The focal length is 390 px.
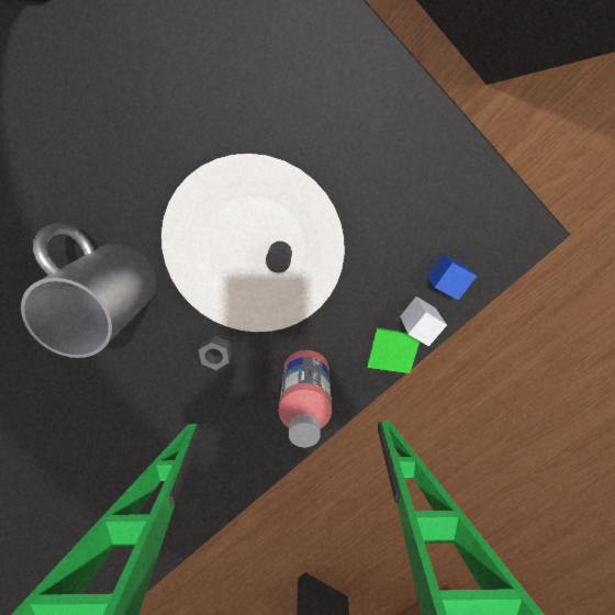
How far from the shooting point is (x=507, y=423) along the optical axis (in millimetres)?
1513

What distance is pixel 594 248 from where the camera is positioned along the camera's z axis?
1.224 metres

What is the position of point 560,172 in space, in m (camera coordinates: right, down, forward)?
(0.733, -0.390, 1.133)

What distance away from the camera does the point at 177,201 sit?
0.377m

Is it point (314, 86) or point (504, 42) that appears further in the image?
point (504, 42)

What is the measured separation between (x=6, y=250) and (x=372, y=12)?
0.428 metres

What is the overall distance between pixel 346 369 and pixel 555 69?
1.078 metres

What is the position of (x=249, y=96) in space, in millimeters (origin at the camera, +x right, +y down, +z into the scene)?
(-52, -191, 353)

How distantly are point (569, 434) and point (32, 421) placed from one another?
175.4 centimetres

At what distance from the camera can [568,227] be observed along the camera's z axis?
119.8 cm

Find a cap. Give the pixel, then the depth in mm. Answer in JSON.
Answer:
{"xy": [279, 256], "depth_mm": 380}

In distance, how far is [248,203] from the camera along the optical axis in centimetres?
38.8

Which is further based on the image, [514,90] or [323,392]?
[514,90]

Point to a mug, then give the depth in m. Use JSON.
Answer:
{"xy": [74, 309], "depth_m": 0.392}

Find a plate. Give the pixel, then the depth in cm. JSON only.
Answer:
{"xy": [237, 237], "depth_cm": 40.2}

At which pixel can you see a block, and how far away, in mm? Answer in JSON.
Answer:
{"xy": [423, 321], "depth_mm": 397}

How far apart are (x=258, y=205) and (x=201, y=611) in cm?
243.3

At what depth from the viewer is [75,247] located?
16.28 inches

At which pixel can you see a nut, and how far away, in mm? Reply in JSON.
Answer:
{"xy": [212, 359], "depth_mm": 458}

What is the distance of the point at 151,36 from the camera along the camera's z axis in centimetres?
33.5

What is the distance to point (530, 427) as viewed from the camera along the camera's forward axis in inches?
59.86

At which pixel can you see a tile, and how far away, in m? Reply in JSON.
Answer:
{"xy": [392, 350], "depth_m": 0.455}
